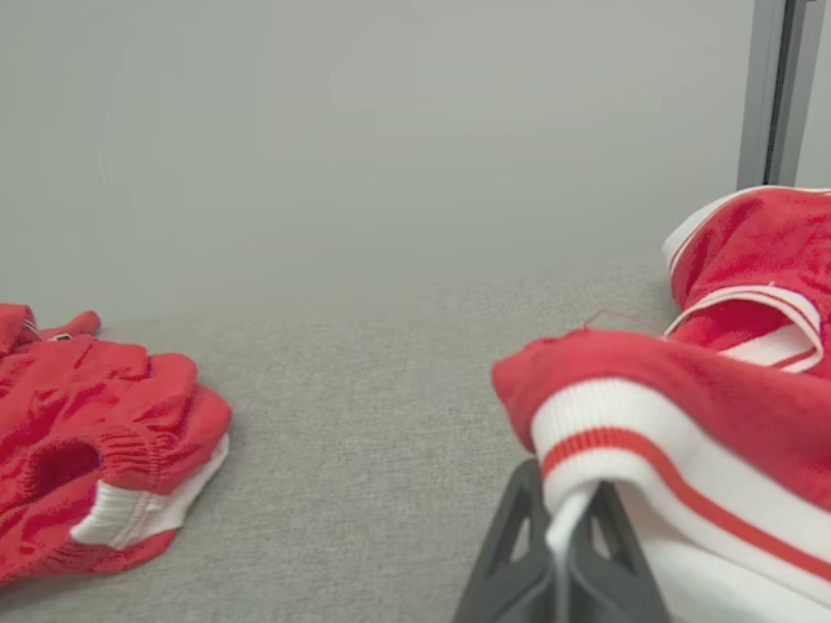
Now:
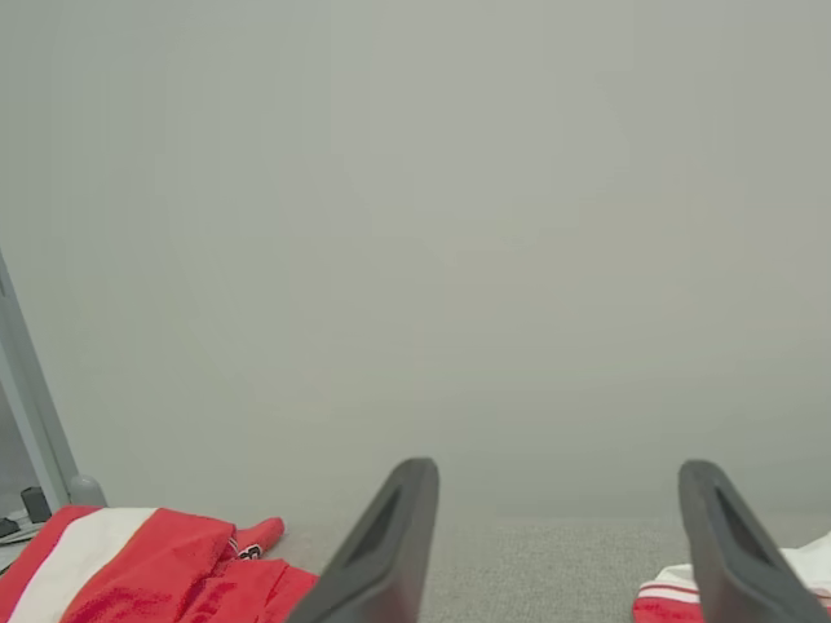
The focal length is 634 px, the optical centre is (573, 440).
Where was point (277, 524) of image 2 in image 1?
[91, 317]
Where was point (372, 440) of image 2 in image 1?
[207, 248]
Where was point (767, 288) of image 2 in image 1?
[607, 26]
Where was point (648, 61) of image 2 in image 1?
out of view
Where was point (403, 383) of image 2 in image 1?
[226, 177]
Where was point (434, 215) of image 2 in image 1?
out of view
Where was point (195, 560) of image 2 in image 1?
out of view
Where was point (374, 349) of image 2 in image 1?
[182, 139]
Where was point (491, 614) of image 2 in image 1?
[320, 354]
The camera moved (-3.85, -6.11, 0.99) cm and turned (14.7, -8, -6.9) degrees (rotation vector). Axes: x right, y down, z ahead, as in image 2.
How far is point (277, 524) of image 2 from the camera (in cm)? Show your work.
Match in image 1: (91, 317)
Lens distortion: too large to triangulate
Estimated depth ≈ 43.5 cm
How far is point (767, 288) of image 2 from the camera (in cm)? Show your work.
Match in image 1: (607, 26)
Lens distortion: too large to triangulate
Estimated depth ≈ 61.3 cm
